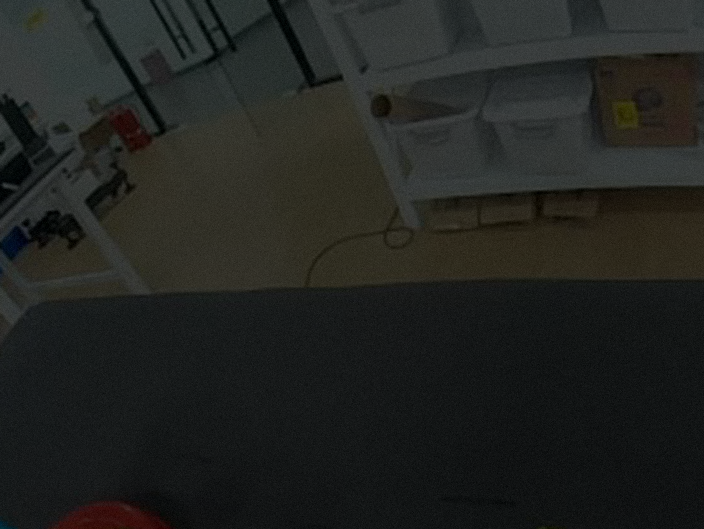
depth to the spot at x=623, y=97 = 4.3 ft
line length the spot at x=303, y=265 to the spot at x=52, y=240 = 8.5 ft
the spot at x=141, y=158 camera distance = 13.2 ft
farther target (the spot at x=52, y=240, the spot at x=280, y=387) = the spot at x=52, y=240
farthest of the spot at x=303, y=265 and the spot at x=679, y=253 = the spot at x=303, y=265
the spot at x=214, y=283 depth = 6.6 ft
